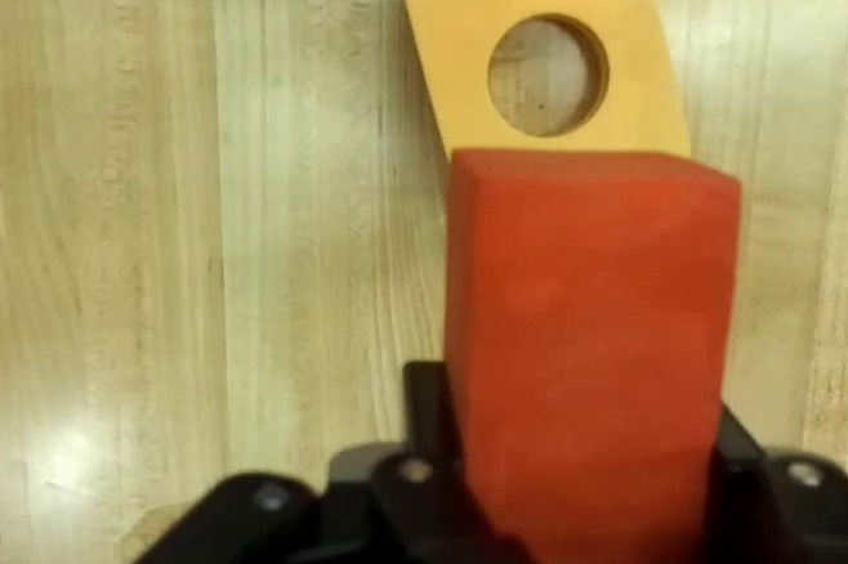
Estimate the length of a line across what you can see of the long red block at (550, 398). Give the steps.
Actual span ≈ 3.8 cm
Edge pixels: (452, 396), (717, 402)
Span in the image = √((717 - 452)² + (402 - 396)²) = 265 px
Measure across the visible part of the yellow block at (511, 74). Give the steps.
Actual span ≈ 7.6 cm
Edge pixels: (427, 95), (666, 38)
Span in the image = √((666 - 427)² + (95 - 38)²) = 246 px
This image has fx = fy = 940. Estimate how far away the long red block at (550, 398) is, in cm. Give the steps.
Distance from the camera = focal length · actual span / span in the image = 940 · 3.8 / 265 = 13.5 cm
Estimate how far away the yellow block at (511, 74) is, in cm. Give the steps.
Distance from the camera = focal length · actual span / span in the image = 940 · 7.6 / 246 = 29.0 cm
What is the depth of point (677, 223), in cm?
12.9
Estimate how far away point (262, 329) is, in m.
0.344
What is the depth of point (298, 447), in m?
0.354
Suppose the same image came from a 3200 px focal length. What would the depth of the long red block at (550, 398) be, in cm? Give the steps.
Distance from the camera = focal length · actual span / span in the image = 3200 · 3.8 / 265 = 45.9 cm
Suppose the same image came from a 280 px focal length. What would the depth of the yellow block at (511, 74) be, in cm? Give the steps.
Distance from the camera = focal length · actual span / span in the image = 280 · 7.6 / 246 = 8.7 cm
